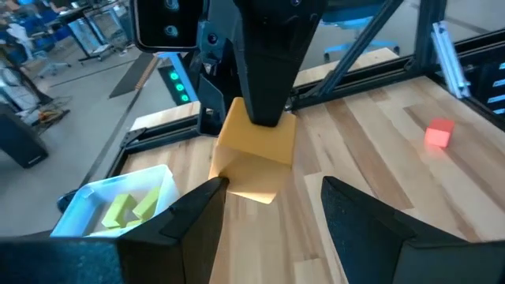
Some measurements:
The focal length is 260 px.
Operator: What planar move lines the claw up with the orange block @ (255, 147), no forward motion?
Robot: To point right at the orange block @ (255, 147), I need to shift 0.4 in left and 0.7 in up.
